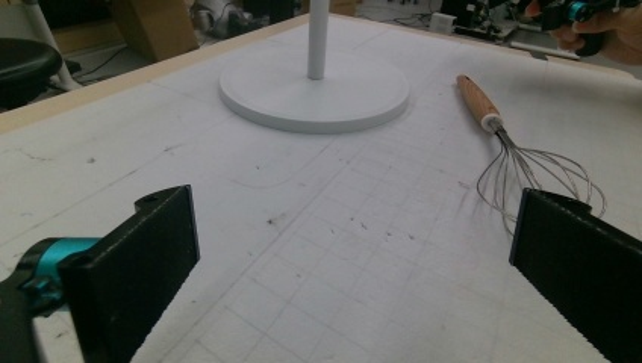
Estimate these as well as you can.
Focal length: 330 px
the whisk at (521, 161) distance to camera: 11.0 inches
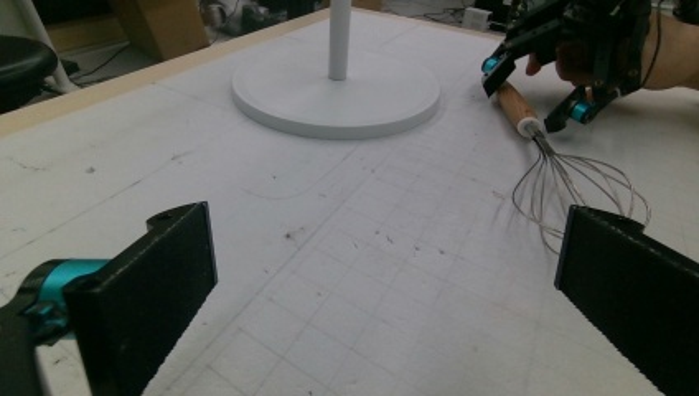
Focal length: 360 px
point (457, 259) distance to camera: 8.0 inches
